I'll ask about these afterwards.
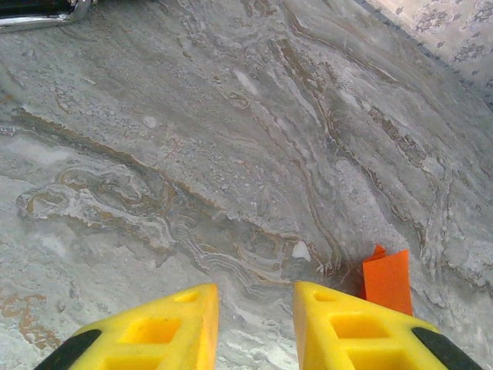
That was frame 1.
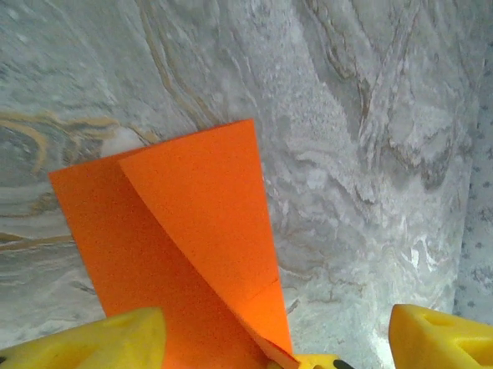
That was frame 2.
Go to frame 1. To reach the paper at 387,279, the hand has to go right.
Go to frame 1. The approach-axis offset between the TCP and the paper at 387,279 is 17.7 centimetres.
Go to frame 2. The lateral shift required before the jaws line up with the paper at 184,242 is 4.2 centimetres left.
